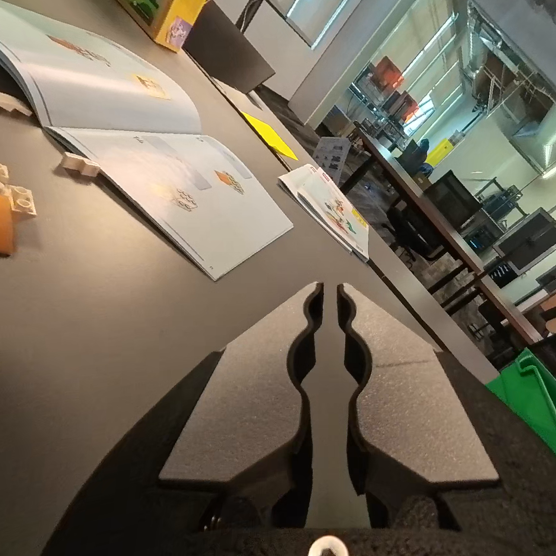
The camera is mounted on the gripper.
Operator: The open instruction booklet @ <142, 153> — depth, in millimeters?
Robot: 275 millimeters
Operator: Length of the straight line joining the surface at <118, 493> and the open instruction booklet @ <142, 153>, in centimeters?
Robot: 25.1 centimeters
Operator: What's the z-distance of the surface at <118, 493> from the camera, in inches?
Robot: 2.5 inches
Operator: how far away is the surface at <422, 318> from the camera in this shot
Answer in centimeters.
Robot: 46.7 centimeters
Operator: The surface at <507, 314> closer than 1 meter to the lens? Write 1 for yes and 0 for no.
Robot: 0
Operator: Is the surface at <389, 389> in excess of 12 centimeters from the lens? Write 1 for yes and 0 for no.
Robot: 0
